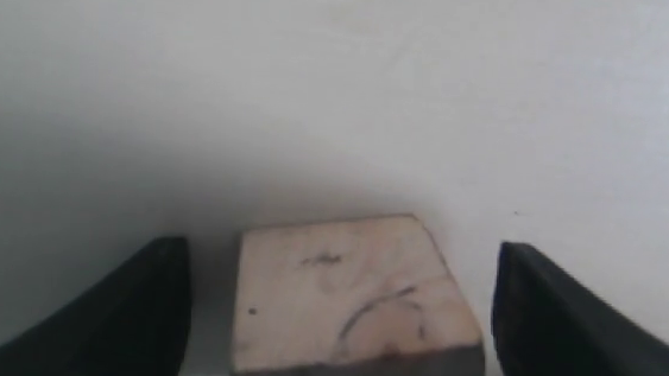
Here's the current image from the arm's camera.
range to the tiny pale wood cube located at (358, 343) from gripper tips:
2.9 centimeters.
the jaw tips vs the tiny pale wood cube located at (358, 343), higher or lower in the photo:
Higher.
